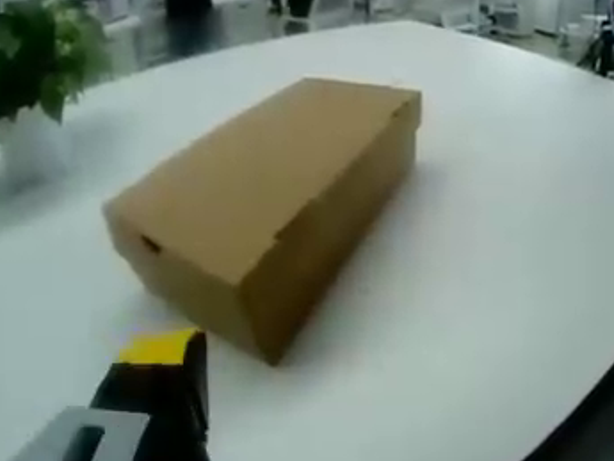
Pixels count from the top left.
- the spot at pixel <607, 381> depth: 18.7 cm
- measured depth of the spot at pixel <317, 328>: 27.7 cm
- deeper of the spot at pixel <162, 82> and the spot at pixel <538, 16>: the spot at pixel <538, 16>
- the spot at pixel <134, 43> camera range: 258.0 cm
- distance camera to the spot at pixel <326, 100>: 37.6 cm
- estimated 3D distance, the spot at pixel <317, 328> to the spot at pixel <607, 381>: 21.6 cm
